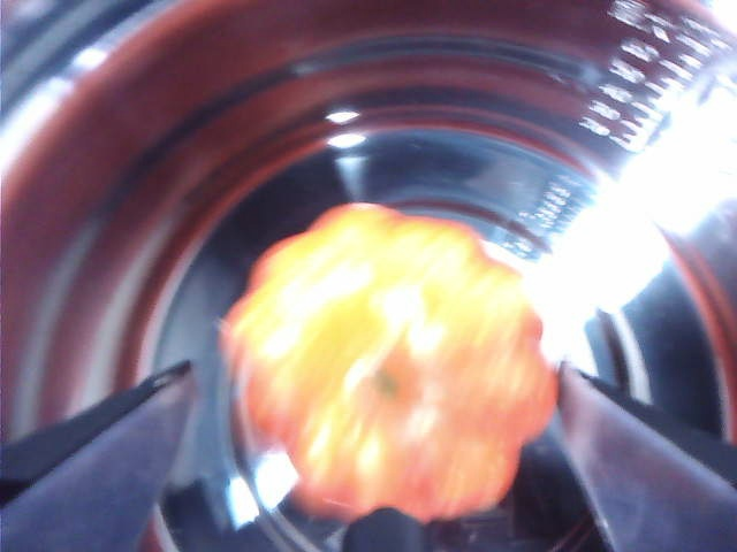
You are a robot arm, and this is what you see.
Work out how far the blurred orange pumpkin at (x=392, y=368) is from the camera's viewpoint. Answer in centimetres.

11.3 cm

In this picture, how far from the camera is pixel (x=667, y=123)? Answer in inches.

6.0 in

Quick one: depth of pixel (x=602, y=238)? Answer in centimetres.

18.4 cm

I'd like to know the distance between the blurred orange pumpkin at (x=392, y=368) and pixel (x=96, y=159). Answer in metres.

0.106 m

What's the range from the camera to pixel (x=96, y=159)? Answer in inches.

5.9 in

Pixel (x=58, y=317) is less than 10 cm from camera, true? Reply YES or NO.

NO

